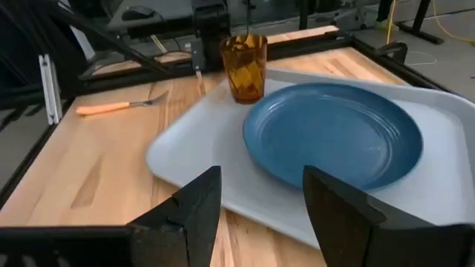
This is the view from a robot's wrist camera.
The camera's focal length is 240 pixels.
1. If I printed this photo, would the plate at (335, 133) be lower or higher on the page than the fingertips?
higher
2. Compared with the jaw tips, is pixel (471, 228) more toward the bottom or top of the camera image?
bottom
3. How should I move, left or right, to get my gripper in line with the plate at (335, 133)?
right
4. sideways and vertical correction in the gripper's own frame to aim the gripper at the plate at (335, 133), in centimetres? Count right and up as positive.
(13.6, -7.9)
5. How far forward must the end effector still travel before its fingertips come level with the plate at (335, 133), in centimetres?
26.0
